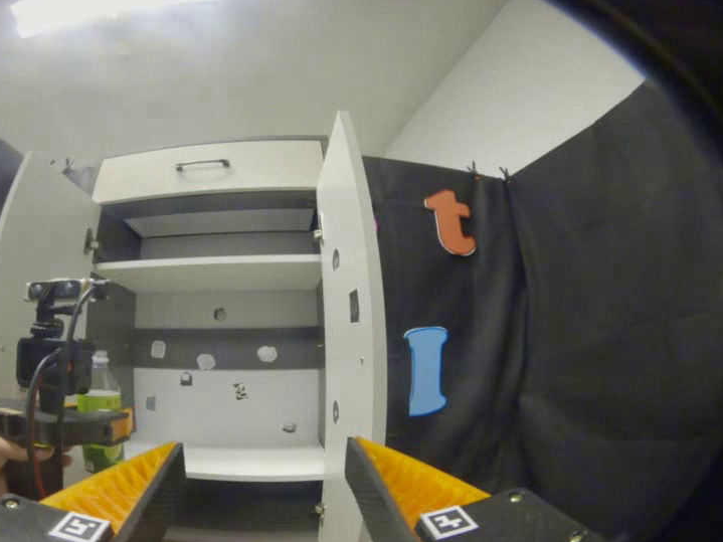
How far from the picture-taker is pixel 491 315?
1082mm

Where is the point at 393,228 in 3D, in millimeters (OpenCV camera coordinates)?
(112, -159, 1070)

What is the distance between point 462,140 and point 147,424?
215.8 cm

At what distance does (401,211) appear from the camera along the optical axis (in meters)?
1.11

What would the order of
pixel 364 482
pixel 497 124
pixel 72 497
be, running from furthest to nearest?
pixel 497 124 > pixel 364 482 > pixel 72 497

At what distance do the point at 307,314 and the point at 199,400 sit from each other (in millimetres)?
396

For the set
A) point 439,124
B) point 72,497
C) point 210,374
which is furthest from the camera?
point 439,124

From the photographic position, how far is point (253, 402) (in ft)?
2.43

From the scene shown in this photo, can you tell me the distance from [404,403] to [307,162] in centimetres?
79.5

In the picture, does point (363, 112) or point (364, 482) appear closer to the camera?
point (364, 482)

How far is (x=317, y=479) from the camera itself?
20.21 inches

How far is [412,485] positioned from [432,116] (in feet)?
8.11

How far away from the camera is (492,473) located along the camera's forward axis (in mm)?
933

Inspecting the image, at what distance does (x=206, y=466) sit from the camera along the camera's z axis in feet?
1.66

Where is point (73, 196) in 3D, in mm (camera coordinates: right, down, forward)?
(-490, -180, 394)

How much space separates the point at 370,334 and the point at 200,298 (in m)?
0.64

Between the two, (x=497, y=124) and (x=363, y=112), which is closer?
(x=497, y=124)

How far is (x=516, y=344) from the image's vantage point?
1.08 meters

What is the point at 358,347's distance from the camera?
35.0cm

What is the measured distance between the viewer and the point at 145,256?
29.62 inches

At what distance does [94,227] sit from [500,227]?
4.326 feet

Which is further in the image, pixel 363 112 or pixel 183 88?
pixel 363 112

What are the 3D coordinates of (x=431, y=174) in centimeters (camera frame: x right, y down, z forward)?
(30.1, -43.2, 122.6)
